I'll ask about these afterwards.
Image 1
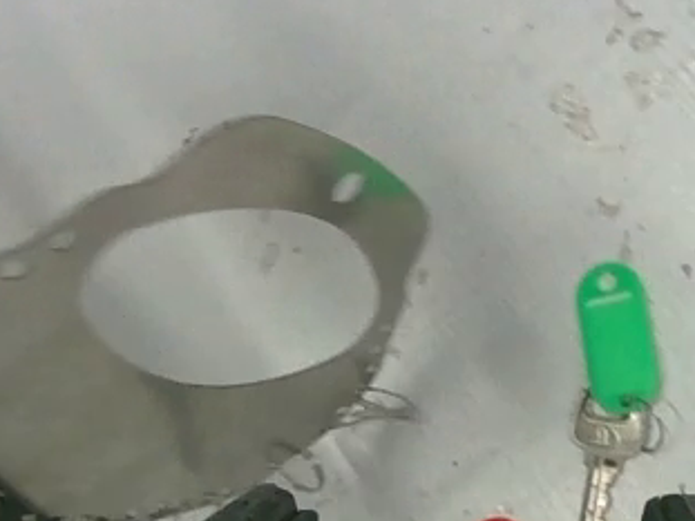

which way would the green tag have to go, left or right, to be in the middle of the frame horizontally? Left.
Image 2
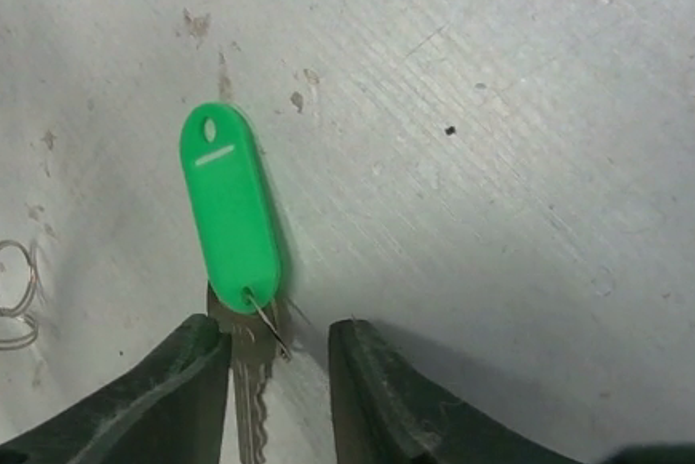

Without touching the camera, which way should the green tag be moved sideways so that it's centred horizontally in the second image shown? Right.
